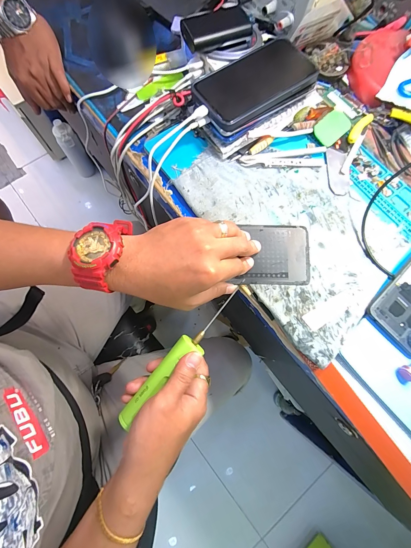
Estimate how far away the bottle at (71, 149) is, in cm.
108.7
